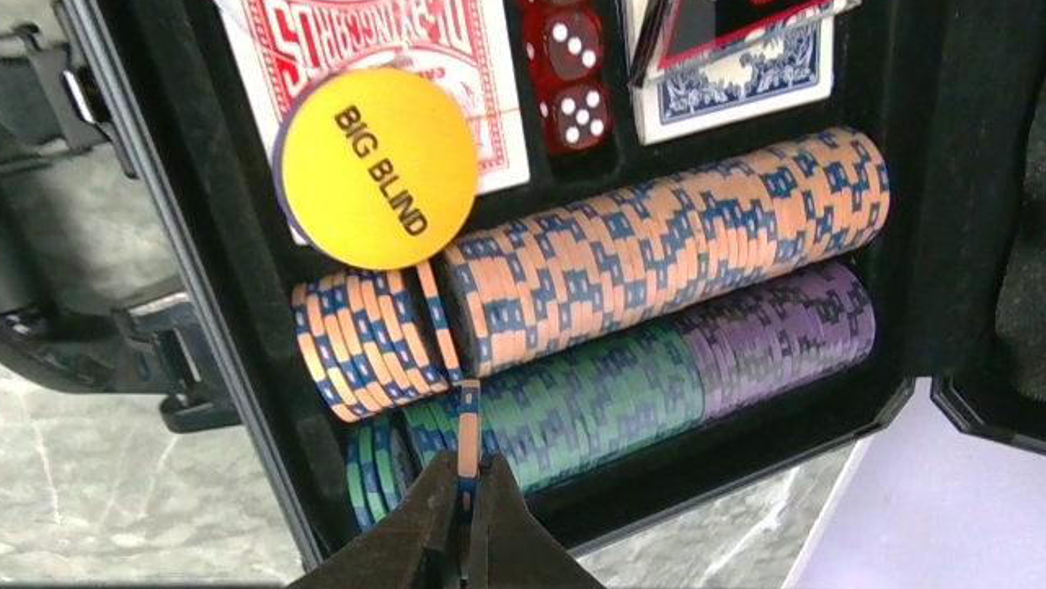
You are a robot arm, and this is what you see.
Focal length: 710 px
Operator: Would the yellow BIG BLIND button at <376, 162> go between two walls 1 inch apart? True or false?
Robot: false
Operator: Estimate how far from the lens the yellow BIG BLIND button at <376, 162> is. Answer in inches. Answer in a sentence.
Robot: The yellow BIG BLIND button at <376, 162> sits 6.7 inches from the camera.
